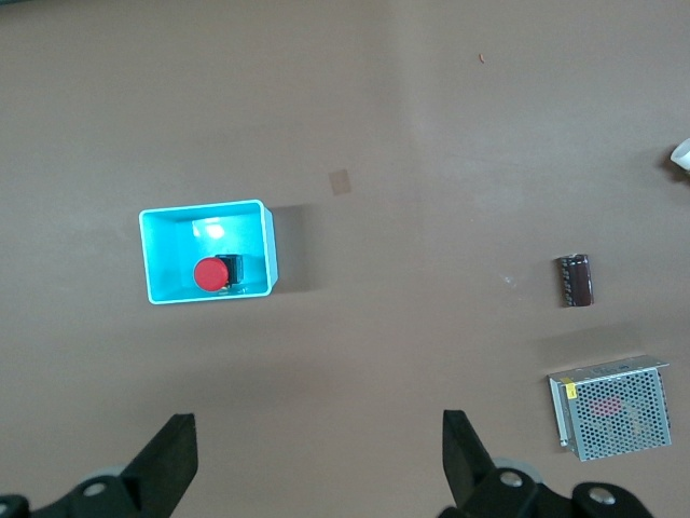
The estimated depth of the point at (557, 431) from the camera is 0.538 meters.
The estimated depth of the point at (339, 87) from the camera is 0.515 meters.
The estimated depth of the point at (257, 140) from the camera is 0.525 meters.
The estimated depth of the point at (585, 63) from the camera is 0.499 meters.
